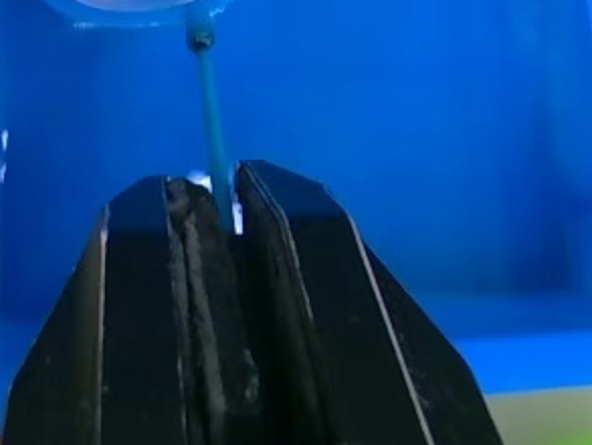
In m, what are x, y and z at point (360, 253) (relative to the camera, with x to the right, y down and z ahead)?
(0.005, 0.003, 0.072)

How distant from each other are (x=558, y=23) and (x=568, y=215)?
53mm

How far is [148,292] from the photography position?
6.6 centimetres

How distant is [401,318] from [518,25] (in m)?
0.183

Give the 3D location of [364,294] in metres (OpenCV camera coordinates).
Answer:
(0.005, 0.006, 0.069)

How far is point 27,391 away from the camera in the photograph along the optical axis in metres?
0.061

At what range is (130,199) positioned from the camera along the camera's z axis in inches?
3.14

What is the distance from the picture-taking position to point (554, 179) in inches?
9.13

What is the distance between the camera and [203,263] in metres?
0.072

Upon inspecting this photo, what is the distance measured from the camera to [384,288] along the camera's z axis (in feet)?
0.230

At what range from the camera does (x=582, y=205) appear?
229 millimetres

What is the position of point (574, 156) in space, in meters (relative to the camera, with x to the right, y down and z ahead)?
(0.075, -0.019, 0.230)

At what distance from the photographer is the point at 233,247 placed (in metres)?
0.078

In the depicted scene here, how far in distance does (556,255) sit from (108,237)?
7.19 inches

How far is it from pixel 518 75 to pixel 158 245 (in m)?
0.181

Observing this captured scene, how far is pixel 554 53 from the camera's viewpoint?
230mm
